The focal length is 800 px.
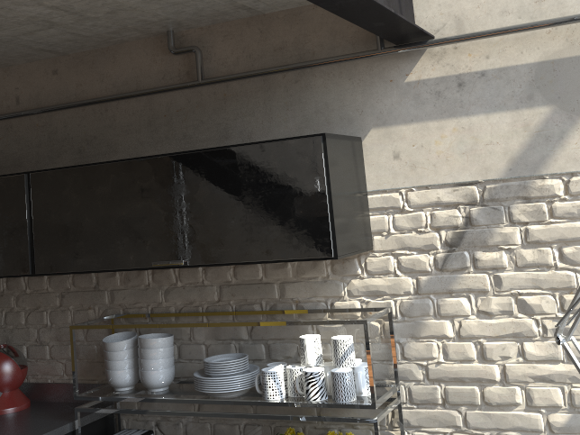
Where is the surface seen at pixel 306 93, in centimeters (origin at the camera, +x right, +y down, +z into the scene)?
(7, -48, 309)

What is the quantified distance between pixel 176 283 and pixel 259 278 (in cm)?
39

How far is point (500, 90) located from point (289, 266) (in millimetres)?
1040

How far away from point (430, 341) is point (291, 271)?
22.9 inches

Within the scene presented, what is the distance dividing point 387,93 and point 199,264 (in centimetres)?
94

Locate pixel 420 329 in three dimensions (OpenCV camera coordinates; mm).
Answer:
(465, 395, 2965)

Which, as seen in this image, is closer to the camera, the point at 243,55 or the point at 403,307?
the point at 403,307

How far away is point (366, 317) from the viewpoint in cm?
302

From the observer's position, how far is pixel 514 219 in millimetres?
2806

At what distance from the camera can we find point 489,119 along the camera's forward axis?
2.82 meters

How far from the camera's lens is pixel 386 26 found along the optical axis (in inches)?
102

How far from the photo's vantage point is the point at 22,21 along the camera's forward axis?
2.89 meters

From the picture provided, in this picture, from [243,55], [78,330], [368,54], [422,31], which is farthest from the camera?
[78,330]

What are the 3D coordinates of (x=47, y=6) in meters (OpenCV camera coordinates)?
(-0.86, -0.74, 2.73)

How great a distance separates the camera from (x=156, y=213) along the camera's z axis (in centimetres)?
295

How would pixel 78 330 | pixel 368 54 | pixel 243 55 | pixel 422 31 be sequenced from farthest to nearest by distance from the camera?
pixel 78 330 → pixel 243 55 → pixel 368 54 → pixel 422 31

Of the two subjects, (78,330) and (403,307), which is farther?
(78,330)

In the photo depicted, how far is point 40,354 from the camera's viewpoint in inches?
145

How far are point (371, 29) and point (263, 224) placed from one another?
0.76m

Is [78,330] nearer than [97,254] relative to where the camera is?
No

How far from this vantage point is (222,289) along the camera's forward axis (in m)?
3.29

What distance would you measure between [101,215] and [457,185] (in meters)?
1.33

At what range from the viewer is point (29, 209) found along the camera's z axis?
3.20 m
